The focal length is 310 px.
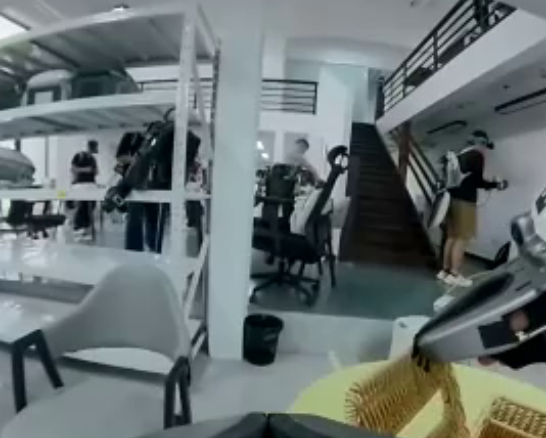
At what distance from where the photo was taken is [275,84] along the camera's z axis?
23.245ft

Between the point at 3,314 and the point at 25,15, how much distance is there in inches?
260.47

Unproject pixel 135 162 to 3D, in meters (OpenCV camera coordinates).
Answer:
(-0.574, -0.247, 1.241)

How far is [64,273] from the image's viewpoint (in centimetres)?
135.2

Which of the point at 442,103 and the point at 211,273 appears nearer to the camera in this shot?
the point at 211,273

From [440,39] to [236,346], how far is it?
5.475 meters

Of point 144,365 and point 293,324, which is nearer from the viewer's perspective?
point 144,365

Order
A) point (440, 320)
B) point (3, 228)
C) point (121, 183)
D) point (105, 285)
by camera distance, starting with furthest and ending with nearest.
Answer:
point (3, 228) → point (121, 183) → point (105, 285) → point (440, 320)

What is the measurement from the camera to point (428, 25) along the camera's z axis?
538.5 cm

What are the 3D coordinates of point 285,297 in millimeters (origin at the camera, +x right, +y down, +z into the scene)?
(91, 571, 2184)

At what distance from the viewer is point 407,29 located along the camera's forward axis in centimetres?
567.8

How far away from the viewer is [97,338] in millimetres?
859

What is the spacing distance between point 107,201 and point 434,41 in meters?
5.425

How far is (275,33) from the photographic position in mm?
6716

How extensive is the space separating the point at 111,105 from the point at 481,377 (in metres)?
1.616

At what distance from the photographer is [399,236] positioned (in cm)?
414.6

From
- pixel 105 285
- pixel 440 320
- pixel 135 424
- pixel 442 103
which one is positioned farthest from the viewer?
pixel 442 103

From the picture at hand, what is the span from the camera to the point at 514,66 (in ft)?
8.646

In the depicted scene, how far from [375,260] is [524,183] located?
244.7 centimetres

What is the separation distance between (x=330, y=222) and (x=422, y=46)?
4.457m

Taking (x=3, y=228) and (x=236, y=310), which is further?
(x=3, y=228)

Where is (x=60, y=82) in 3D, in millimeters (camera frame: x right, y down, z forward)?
(-1134, -769, 1432)

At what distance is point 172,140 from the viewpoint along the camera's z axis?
128.7cm
